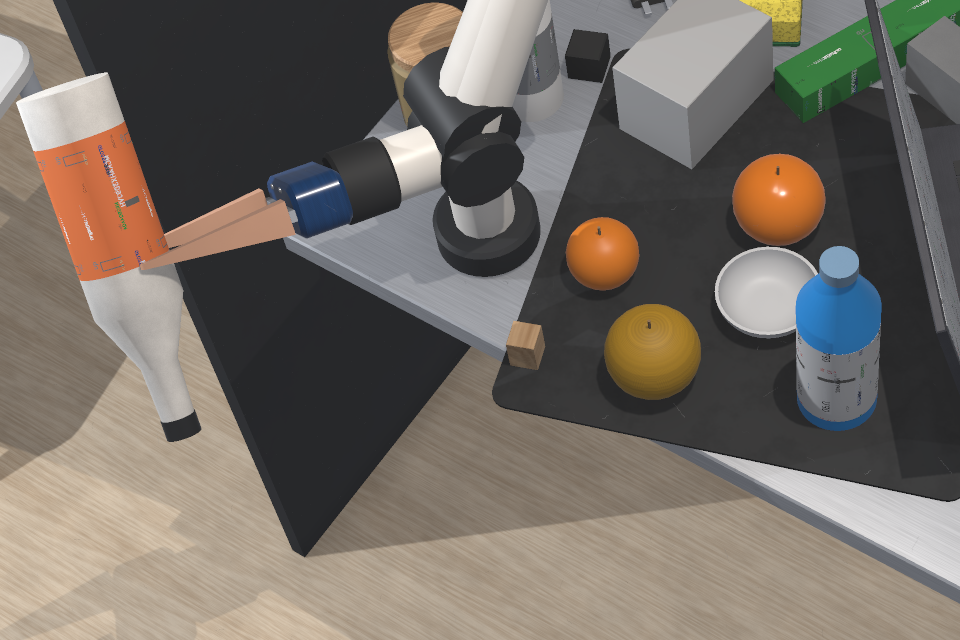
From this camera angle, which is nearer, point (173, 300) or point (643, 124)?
point (173, 300)

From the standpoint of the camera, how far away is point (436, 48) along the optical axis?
6.335 feet

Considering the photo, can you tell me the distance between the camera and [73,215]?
1.700 meters

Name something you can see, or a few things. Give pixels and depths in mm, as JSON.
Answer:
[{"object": "block", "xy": [525, 345], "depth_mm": 1835}]

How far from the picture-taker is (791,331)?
1821mm

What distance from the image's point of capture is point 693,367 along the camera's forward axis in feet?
5.874

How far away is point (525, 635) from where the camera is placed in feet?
8.587

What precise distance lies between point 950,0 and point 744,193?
11.83 inches

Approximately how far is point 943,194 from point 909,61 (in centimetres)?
13.8

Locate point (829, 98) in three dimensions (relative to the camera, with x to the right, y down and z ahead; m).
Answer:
(0.319, -0.202, 1.963)

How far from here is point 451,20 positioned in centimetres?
194.7

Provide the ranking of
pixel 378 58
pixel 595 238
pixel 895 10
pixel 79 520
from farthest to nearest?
1. pixel 79 520
2. pixel 378 58
3. pixel 895 10
4. pixel 595 238

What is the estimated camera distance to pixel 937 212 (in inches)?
72.52

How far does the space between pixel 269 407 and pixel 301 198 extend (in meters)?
0.776

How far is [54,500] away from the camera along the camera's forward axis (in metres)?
2.810

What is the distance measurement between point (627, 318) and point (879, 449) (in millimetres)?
234

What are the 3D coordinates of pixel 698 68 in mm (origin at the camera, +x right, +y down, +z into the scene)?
(194, -223, 1906)
